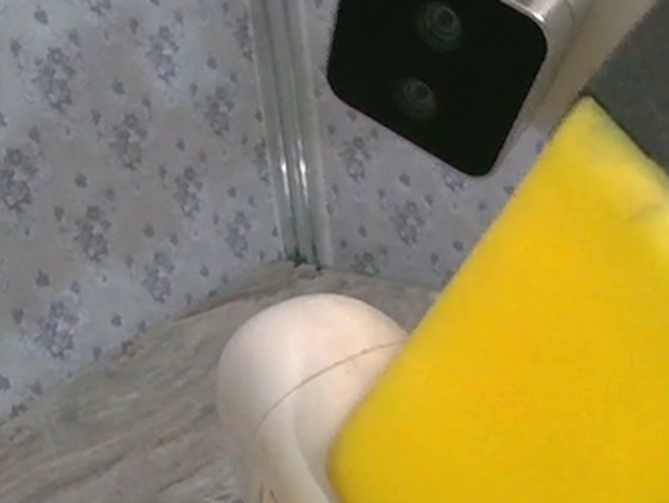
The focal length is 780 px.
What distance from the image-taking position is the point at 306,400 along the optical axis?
76 mm

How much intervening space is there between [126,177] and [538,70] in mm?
613

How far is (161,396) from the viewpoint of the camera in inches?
24.10

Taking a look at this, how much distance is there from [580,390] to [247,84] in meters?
0.791

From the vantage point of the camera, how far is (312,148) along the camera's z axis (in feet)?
2.814

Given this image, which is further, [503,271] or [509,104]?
[509,104]

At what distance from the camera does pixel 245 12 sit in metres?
0.804

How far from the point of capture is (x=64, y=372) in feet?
2.205

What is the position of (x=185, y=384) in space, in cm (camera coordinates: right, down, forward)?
(-11.8, 10.6, 62.5)

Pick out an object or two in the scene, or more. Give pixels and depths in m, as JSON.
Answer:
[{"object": "earbud", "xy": [312, 390], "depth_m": 0.076}]

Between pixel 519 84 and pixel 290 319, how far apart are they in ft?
0.248

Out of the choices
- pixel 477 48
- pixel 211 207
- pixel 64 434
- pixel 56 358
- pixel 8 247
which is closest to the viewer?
pixel 477 48

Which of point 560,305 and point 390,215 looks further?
point 390,215

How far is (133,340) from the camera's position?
713 millimetres

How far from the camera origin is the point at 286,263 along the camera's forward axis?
0.851 m

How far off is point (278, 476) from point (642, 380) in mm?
36

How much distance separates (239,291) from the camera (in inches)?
30.96

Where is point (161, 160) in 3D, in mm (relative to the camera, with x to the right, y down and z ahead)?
(-158, -83, 737)
